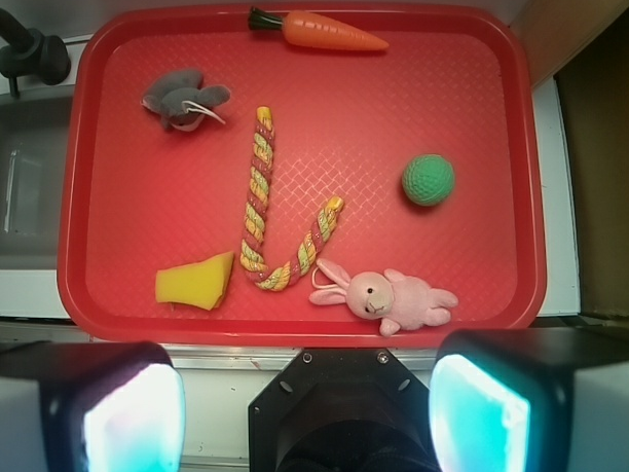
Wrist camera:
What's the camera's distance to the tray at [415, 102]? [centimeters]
31.0 centimeters
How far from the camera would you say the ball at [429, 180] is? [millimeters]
271 millimeters
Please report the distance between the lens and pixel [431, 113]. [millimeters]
309 millimeters
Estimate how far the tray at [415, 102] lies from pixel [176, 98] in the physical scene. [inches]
8.2 inches
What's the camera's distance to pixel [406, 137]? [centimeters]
30.6 centimeters
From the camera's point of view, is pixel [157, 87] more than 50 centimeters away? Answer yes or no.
No
